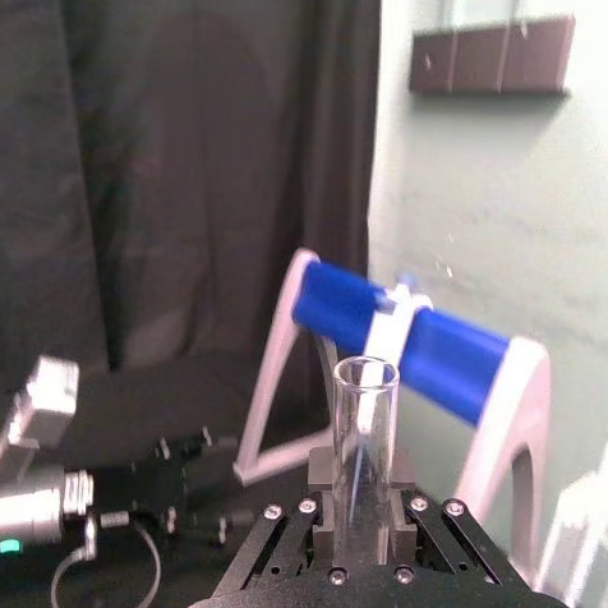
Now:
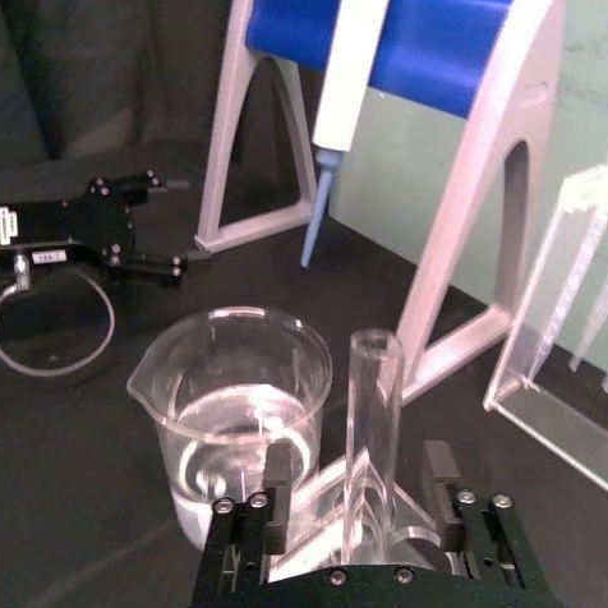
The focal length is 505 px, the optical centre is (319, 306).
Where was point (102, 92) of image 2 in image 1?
[163, 315]
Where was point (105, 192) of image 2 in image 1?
[167, 455]
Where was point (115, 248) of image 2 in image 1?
[171, 513]
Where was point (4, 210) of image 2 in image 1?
[83, 475]
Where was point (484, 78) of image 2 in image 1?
[490, 400]
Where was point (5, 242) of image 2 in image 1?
[82, 510]
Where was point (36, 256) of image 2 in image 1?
[103, 518]
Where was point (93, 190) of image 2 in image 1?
[157, 454]
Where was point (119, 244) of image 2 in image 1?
[175, 508]
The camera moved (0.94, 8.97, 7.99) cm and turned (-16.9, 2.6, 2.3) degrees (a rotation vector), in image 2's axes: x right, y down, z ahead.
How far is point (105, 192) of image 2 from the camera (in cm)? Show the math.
Same point in image 1: (167, 455)
Lens distortion: small
Without the rotation = (167, 455) rotated by (16.9, -2.6, -2.3) degrees = (152, 309)
Parallax in y = 309 − 192 = 117 px
Pixels from centre = 309 − 306 = 3 px
Depth = (focal length × move down − pixels from centre × move ahead) ÷ parallax = (505 × 8.97 − 3 × 7.99) ÷ 117 = (4529.85 − 23.97) ÷ 117 = 4505.88 ÷ 117 = 38.5 cm
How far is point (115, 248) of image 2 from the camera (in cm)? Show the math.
Same point in image 1: (171, 513)
Lens distortion: small
Without the rotation = (171, 513) rotated by (16.9, -2.6, -2.3) degrees = (163, 361)
Parallax in y = 361 − 248 = 113 px
Pixels from centre = 361 − 306 = 55 px
Depth = (focal length × move down − pixels from centre × move ahead) ÷ parallax = (505 × 8.97 − 55 × 7.99) ÷ 113 = (4529.85 − 439.45) ÷ 113 = 4090.4 ÷ 113 = 36.2 cm
